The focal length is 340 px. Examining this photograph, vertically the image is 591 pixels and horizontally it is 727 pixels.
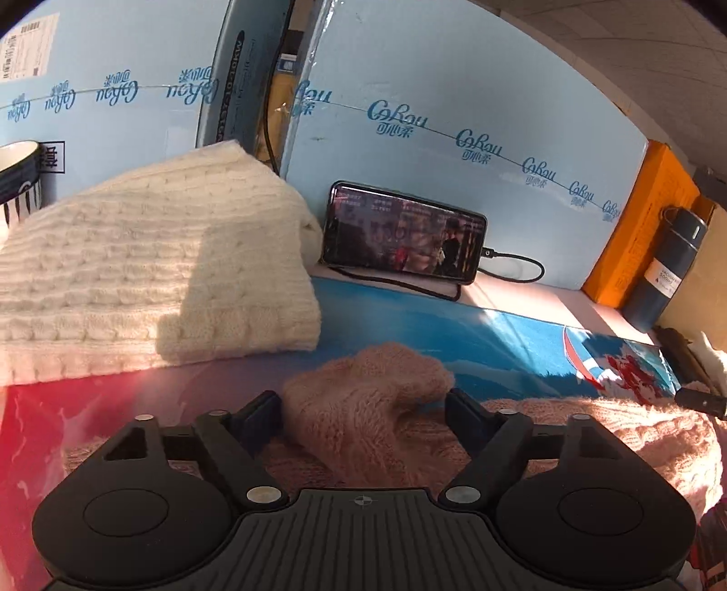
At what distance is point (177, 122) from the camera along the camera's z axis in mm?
211

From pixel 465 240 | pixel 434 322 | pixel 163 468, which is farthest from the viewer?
pixel 465 240

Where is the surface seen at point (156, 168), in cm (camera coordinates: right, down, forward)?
(-16.7, -11.6, 21.7)

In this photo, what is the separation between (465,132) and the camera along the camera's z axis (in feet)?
0.88

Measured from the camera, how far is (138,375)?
0.474 ft

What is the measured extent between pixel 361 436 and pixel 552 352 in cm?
23.8

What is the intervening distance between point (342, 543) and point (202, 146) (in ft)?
0.92

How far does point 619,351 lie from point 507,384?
24.0 cm

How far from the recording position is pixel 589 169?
1.050ft

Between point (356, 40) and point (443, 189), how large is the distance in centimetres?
15.8

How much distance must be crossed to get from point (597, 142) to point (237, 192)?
39.7 centimetres

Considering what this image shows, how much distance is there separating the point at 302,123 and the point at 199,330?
7.08 inches

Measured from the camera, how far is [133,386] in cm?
13.9

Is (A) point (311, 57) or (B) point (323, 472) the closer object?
(B) point (323, 472)

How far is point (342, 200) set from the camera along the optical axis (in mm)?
272

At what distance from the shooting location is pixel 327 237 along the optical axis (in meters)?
0.28

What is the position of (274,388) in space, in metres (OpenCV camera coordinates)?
(-0.047, 0.039, 0.170)

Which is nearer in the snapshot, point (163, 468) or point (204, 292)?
point (163, 468)

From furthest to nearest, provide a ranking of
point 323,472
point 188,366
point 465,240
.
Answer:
1. point 465,240
2. point 188,366
3. point 323,472

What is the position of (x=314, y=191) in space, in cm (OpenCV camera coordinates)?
(-4.3, -10.3, 27.2)

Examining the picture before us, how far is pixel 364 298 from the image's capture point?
265mm

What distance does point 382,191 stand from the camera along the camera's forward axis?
279mm

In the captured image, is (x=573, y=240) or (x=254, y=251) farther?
(x=573, y=240)
